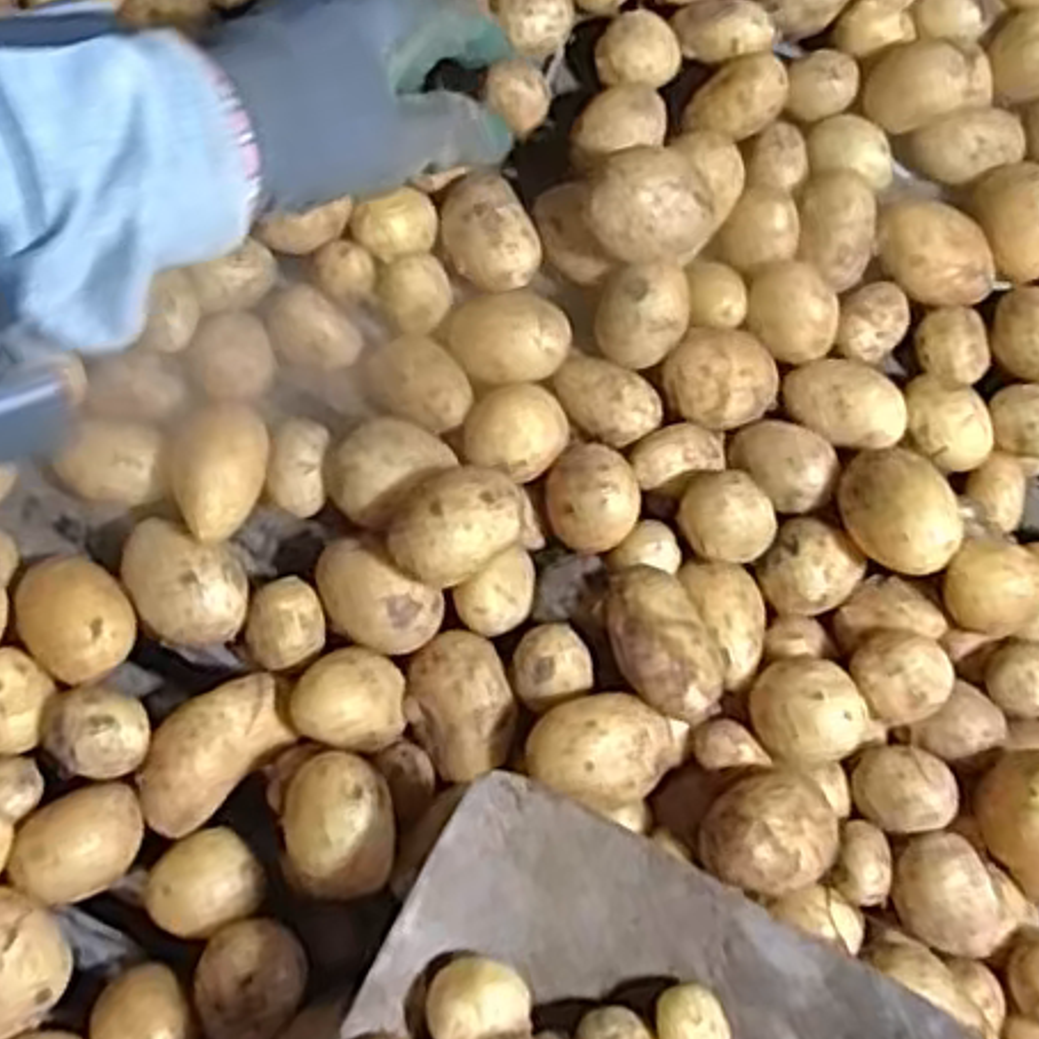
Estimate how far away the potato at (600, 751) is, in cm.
48.1
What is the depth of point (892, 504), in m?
0.493
